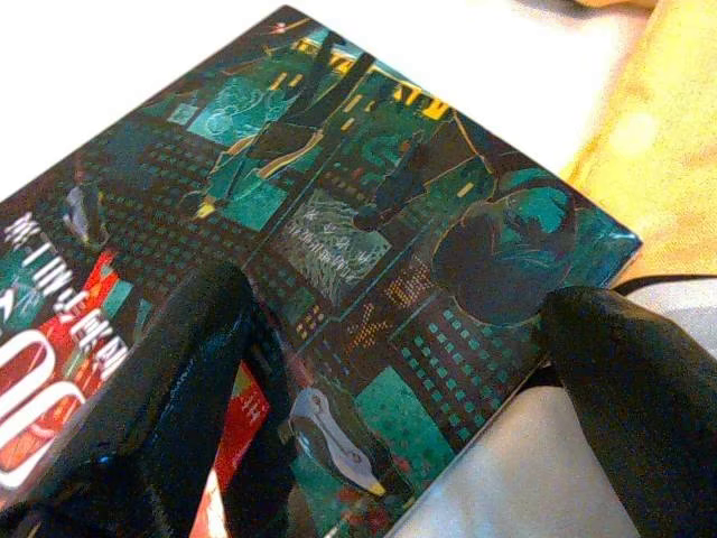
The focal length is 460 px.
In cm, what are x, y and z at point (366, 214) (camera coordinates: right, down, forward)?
(0.2, -1.3, 11.1)

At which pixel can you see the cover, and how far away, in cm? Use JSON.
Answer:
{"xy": [336, 224], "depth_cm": 11.1}

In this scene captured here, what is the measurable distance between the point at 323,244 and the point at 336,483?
5.2cm

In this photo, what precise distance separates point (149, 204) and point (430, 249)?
0.242 feet

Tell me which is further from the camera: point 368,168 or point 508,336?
point 368,168

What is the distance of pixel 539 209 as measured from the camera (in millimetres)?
107

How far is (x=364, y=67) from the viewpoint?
0.446 feet

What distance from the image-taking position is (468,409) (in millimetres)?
91

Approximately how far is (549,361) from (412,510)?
0.133 ft

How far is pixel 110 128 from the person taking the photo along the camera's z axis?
0.134 metres

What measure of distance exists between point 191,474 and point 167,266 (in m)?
0.056

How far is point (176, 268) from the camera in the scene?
0.110 meters

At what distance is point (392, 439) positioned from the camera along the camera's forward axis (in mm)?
89

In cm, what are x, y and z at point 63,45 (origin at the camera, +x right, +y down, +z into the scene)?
(-12.5, -9.5, 19.4)

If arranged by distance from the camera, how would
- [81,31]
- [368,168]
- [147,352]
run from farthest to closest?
[81,31]
[368,168]
[147,352]

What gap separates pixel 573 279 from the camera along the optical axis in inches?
3.88

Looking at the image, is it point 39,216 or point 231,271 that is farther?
point 39,216

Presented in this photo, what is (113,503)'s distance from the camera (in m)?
0.055
